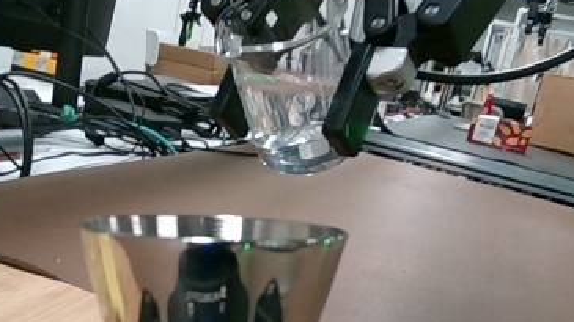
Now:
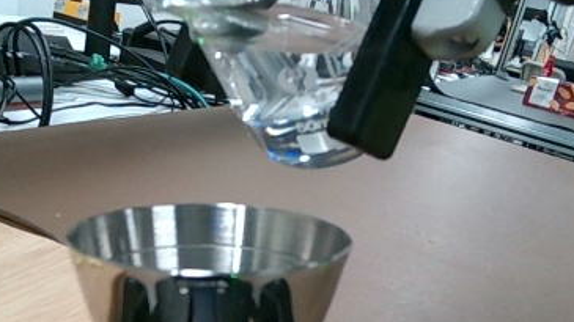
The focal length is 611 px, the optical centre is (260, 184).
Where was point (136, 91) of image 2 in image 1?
[106, 140]
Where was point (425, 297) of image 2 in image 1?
[405, 321]
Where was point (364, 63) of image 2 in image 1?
moved
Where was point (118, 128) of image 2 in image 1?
[98, 175]
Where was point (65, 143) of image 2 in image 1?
[51, 192]
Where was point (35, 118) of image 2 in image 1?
[16, 169]
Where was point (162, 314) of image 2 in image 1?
moved
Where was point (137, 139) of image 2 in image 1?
[117, 186]
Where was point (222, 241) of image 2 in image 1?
moved
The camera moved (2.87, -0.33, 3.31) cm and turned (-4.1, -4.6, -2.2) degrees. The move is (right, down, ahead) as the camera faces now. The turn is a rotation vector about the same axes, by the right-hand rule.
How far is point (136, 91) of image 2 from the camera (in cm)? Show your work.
In image 1: (106, 140)
Lens distortion: small
Without the rotation = (106, 140) rotated by (4.1, 4.6, 2.2) degrees = (159, 92)
Disparity in x = 159 - 136 = 23 px
Pixels from centre = 159 - 260 = -101 px
Depth = (focal length * move right - pixels from centre * move ahead) / disparity = (611 * 2.87 - (-101) * 3.31) / 23 = (1753.57 - (-334.31)) / 23 = 2087.88 / 23 = 90.8 cm
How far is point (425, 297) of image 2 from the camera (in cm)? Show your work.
In image 1: (405, 321)
Lens distortion: small
Without the rotation = (405, 321) rotated by (4.1, 4.6, 2.2) degrees = (451, 285)
Disparity in x = 451 - 425 = 26 px
Pixels from centre = 451 - 260 = 191 px
Depth = (focal length * move right - pixels from centre * move ahead) / disparity = (611 * 2.87 - 191 * 3.31) / 26 = (1753.57 - 632.21) / 26 = 1121.36 / 26 = 43.1 cm
